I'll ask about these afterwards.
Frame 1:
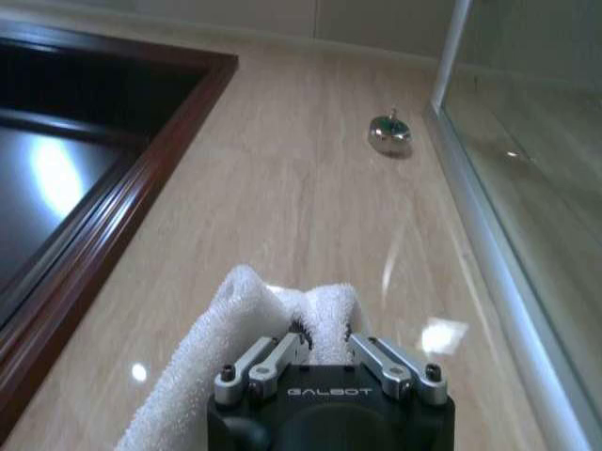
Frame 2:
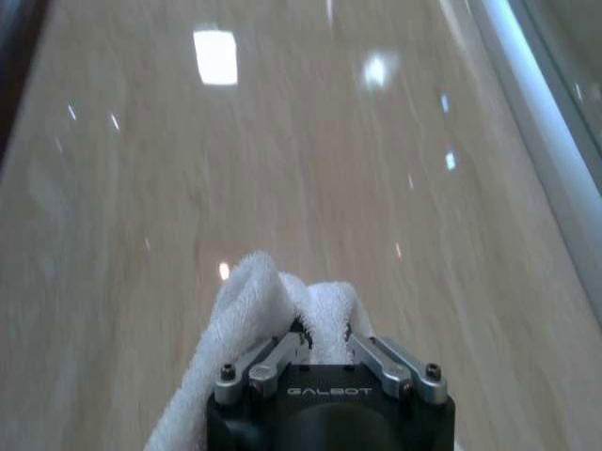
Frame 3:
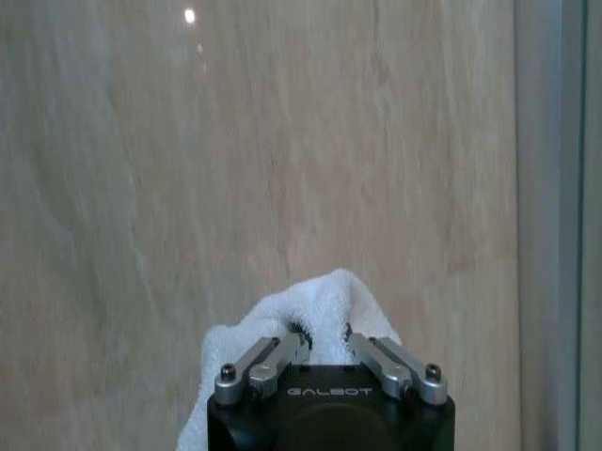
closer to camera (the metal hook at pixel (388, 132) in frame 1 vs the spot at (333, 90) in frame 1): The metal hook at pixel (388, 132) in frame 1.
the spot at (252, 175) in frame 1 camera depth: 55.5 cm.
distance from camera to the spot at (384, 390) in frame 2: 13.5 cm.
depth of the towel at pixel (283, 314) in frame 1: 19.3 cm.
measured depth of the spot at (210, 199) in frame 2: 27.5 cm.
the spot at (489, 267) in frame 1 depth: 44.2 cm.
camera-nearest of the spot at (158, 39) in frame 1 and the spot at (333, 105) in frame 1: The spot at (333, 105) in frame 1.
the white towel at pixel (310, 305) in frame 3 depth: 19.8 cm.
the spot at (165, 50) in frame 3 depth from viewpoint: 24.7 cm.
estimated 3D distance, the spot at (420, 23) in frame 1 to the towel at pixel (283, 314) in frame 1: 100.8 cm.
